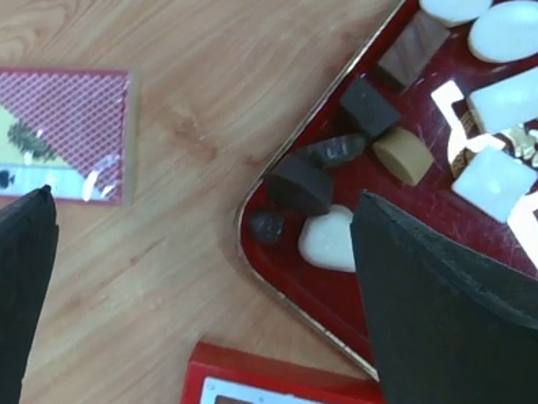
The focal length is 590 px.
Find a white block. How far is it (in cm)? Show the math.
Pixel: (512, 101)
Endpoints: (507, 79), (524, 121)
Size in the image = sqrt((524 - 507)**2 + (121 - 79)**2) = 45 px
Actual size ~ 2.0 cm
Depth = focal length * actual size / size in the image = 590 * 2.0 / 45 = 26.2 cm
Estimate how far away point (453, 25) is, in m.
0.27
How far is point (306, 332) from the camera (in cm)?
28.1
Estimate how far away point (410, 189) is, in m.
0.28
